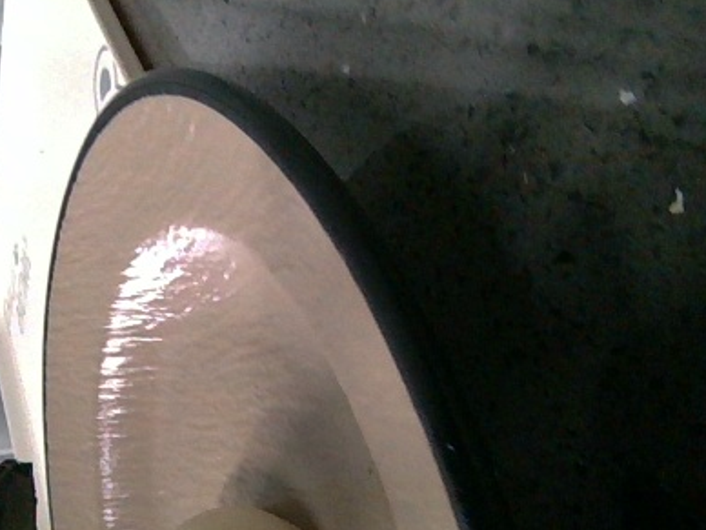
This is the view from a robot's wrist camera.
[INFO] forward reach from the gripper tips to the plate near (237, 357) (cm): 7.5
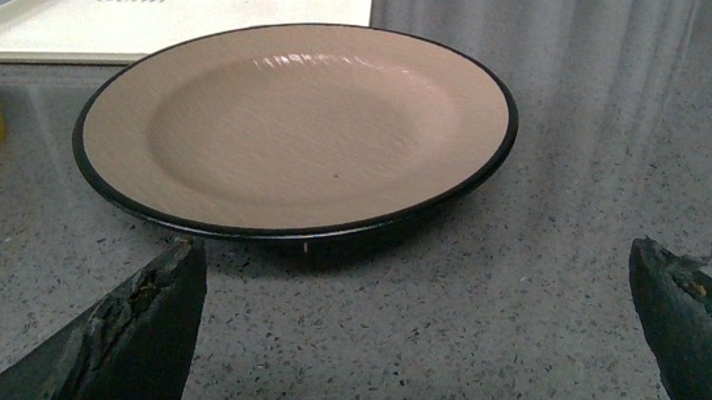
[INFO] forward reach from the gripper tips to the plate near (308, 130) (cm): 19.7
